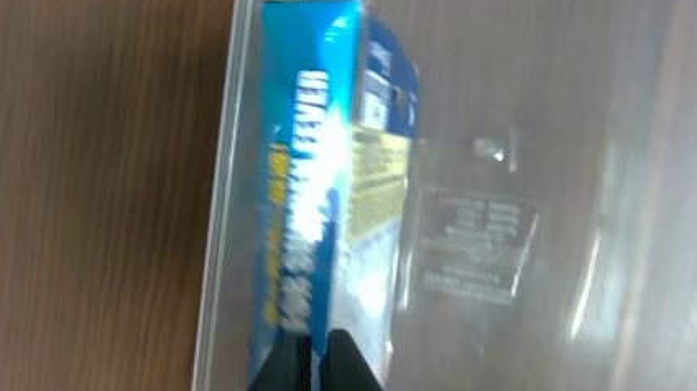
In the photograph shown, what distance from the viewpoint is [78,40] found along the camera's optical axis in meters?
0.26

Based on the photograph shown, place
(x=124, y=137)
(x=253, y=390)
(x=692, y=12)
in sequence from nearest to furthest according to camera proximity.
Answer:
(x=253, y=390), (x=692, y=12), (x=124, y=137)

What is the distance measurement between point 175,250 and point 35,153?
0.320 feet

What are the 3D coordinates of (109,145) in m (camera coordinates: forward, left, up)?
(0.257, 0.120, 0.025)

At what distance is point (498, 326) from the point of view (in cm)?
22.0

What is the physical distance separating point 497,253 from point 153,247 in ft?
0.52

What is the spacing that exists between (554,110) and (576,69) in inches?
0.67

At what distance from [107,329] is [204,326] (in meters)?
0.06

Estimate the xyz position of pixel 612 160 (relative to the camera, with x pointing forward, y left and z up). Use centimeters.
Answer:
(20.6, -9.7, 1.3)

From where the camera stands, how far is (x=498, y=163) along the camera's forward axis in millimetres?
216

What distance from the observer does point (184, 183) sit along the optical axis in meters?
0.25

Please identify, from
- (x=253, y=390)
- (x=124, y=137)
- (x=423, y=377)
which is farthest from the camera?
(x=124, y=137)

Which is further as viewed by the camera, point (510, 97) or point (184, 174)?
point (184, 174)

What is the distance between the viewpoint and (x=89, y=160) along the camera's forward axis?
261 mm

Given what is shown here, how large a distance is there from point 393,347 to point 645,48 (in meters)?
0.15

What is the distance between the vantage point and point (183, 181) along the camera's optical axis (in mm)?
248

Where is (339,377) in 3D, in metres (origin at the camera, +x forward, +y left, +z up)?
(0.075, 0.001, -0.025)

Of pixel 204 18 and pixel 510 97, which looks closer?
pixel 510 97

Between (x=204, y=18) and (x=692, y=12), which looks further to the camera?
(x=204, y=18)

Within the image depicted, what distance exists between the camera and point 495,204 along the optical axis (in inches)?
8.54

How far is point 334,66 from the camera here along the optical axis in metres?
0.09

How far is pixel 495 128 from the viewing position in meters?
0.21

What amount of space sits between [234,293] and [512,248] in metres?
0.12
